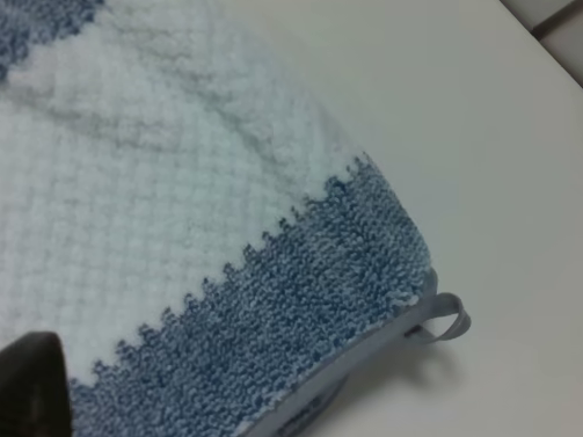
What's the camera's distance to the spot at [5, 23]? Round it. 23 cm.
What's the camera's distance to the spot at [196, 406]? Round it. 22 cm.
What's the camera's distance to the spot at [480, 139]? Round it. 32 cm.
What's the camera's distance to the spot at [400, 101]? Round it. 31 cm.
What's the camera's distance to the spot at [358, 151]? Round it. 26 cm.
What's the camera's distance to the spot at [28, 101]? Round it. 23 cm.
